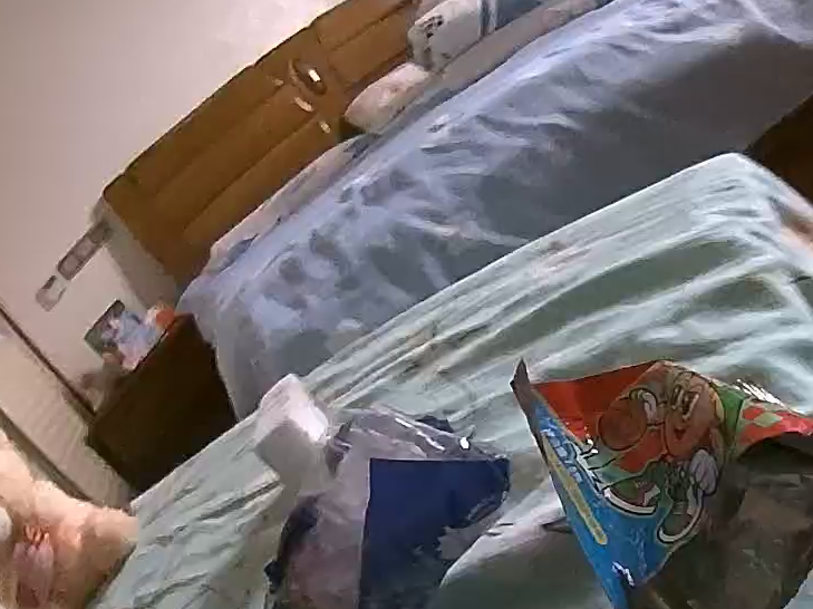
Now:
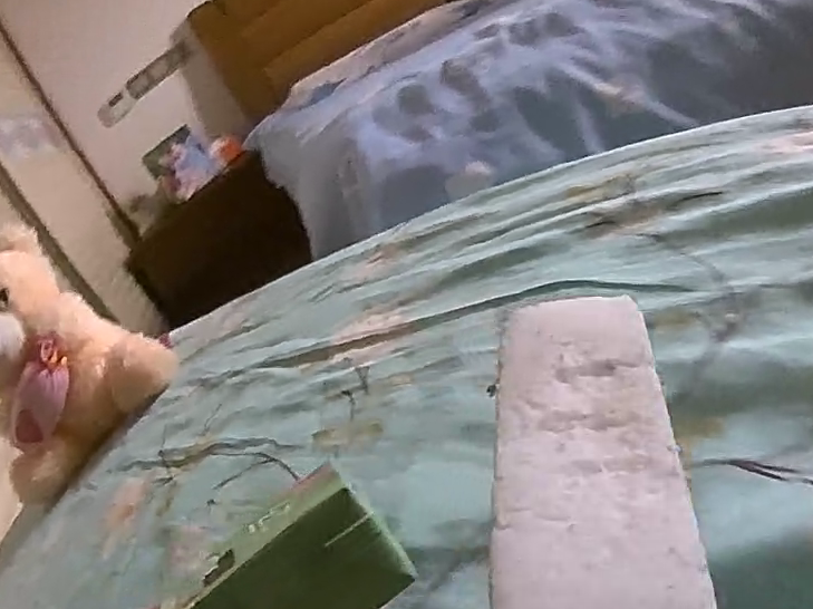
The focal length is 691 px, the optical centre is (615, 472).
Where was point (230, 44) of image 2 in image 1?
[147, 214]
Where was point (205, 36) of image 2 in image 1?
[123, 210]
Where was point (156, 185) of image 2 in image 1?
[102, 361]
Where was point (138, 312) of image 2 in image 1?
[106, 484]
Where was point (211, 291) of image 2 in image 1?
[170, 454]
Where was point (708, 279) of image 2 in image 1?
[465, 400]
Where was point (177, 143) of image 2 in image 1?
[114, 317]
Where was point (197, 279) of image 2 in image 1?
[159, 441]
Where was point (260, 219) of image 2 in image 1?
[204, 379]
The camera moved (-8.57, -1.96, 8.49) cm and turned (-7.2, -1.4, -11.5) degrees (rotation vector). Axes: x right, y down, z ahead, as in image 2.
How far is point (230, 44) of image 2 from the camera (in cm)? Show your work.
Match in image 1: (147, 214)
Lens distortion: too large to triangulate
Depth by eye ~ 170.7 cm
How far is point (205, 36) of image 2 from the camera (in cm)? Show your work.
Match in image 1: (123, 210)
Lens distortion: too large to triangulate
Depth by eye ~ 165.4 cm
